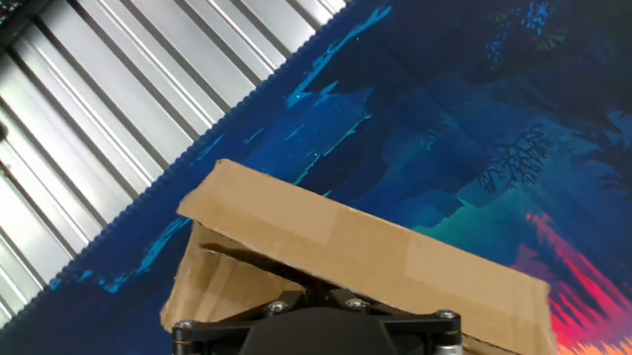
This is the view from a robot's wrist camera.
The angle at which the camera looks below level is 82°.
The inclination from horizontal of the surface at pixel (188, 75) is 0°.
